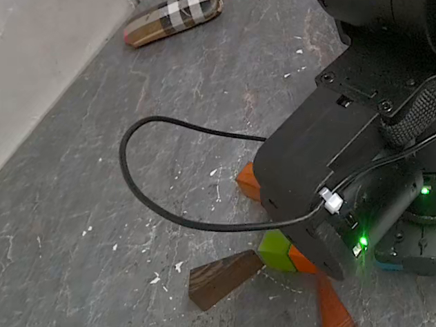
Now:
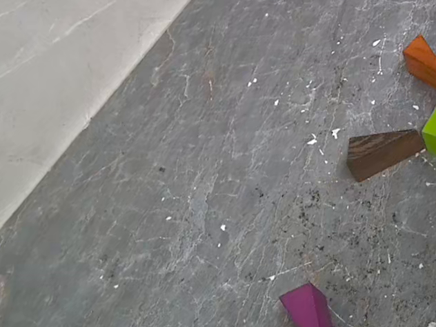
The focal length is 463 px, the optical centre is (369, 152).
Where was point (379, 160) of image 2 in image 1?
[221, 285]
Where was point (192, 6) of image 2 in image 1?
[14, 161]
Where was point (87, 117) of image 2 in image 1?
out of view
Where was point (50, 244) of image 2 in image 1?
out of view
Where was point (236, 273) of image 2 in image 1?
out of view
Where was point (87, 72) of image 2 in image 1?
out of view
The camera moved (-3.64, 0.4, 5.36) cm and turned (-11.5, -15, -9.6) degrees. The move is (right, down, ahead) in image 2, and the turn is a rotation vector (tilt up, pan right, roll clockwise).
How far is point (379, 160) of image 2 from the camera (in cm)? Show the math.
Match in image 1: (221, 285)
Lens distortion: small, but non-square pixels can throw off triangulation
Estimated depth ≈ 38.9 cm
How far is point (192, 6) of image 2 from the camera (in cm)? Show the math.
Match in image 1: (14, 161)
Lens distortion: small, but non-square pixels can throw off triangulation
Estimated depth ≈ 64.5 cm
